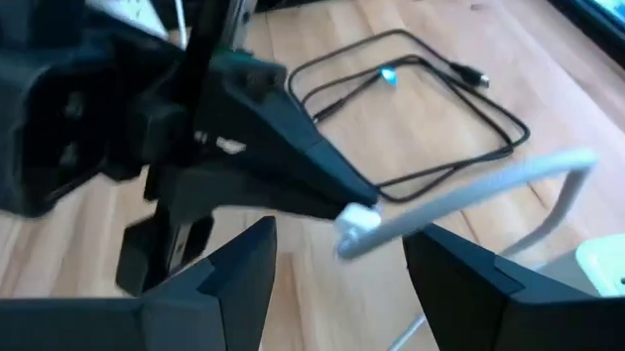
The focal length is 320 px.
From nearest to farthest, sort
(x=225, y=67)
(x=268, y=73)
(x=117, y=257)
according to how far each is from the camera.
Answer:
(x=225, y=67), (x=268, y=73), (x=117, y=257)

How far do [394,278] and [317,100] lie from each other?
7.96 inches

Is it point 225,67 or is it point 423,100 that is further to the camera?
point 423,100

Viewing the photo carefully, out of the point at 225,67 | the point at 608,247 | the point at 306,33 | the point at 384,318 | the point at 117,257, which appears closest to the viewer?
the point at 225,67

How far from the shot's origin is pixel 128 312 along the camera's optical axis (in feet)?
0.11

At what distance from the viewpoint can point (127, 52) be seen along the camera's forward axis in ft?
0.37

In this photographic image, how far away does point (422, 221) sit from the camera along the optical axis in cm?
9.6

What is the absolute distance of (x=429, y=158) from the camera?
299mm

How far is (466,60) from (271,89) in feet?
1.02

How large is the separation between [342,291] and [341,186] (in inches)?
5.55

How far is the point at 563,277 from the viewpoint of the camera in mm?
171

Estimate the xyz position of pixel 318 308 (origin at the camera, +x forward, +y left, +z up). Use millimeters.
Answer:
(237, -5, -98)

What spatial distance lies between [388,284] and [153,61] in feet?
0.69

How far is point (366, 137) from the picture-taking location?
31.9 centimetres

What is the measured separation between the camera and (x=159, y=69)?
12.1cm

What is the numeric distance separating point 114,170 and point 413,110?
0.928ft

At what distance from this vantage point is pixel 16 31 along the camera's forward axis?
0.08m

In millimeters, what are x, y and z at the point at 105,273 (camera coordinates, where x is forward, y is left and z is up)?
(268, 174, -82)

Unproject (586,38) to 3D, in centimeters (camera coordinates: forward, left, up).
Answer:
(36.8, -31.7, 15.9)

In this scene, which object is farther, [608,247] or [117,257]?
[117,257]

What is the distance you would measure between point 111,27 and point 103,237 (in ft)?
0.77

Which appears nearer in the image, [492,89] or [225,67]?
[225,67]

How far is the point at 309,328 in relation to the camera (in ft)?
0.76
